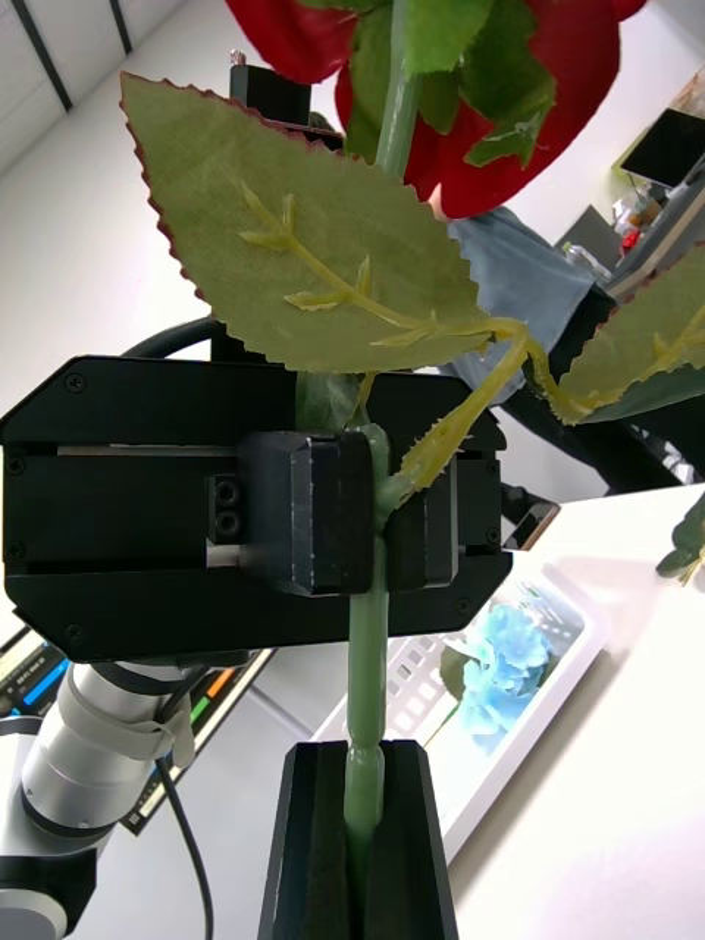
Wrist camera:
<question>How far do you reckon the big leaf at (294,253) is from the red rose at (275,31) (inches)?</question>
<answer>About 2.9 in apart.</answer>
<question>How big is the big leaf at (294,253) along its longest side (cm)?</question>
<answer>Approximately 4.8 cm.</answer>
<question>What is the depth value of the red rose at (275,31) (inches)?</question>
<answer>It's 4.6 in away.</answer>
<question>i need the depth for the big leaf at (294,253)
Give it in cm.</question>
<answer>Close to 7.7 cm.</answer>
